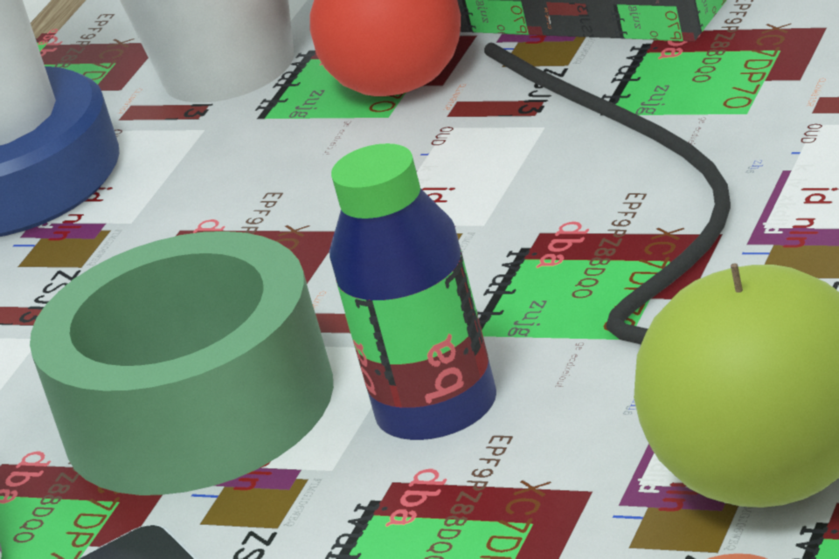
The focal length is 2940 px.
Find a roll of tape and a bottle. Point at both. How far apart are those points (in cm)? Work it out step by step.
Roll of tape: pixel (194, 396), depth ≈ 107.4 cm
Bottle: pixel (407, 299), depth ≈ 105.6 cm
Offset across the image ≈ 8.6 cm
Depth offset = 107.4 - 105.6 = 1.8 cm
Straight-line distance = √(offset across the image² + depth offset²) = √(8.6² + 1.8²) = 8.8 cm
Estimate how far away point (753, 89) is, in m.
1.26
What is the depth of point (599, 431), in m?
1.07
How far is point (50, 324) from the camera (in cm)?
112.5
